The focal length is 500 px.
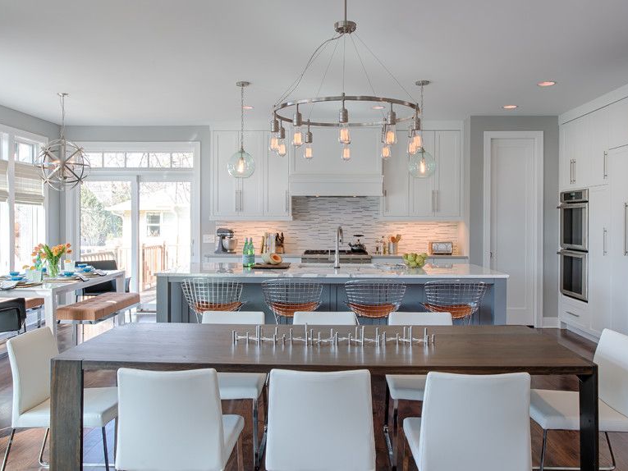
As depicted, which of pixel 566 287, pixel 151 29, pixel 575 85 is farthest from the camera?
pixel 566 287

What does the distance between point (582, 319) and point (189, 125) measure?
5.39 m

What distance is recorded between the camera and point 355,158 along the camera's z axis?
21.2 ft

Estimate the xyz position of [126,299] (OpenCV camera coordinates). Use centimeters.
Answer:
(-196, 67, 527)

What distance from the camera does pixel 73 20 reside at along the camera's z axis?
3289 millimetres

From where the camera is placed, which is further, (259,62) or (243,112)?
(243,112)

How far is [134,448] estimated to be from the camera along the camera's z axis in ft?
6.23

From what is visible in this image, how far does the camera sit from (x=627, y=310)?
474 centimetres

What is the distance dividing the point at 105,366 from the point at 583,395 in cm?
200

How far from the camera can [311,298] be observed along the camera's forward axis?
4032mm

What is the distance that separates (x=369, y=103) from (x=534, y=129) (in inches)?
86.2

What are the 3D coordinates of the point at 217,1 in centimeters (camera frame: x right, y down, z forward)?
(-58, -141, 301)

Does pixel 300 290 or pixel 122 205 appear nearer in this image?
pixel 300 290

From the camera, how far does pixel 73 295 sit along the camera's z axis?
6848mm

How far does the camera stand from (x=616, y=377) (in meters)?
2.34

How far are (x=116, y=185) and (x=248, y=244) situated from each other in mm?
2968

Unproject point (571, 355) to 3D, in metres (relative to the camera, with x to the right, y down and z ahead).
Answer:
(1.11, 0.52, 2.14)

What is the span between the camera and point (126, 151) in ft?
22.5

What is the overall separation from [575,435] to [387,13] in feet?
9.43

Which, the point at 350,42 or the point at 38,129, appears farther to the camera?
the point at 38,129

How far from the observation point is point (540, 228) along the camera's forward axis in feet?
20.2

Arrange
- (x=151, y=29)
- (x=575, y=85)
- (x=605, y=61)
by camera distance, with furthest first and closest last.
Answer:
1. (x=575, y=85)
2. (x=605, y=61)
3. (x=151, y=29)

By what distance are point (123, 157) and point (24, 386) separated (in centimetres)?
511
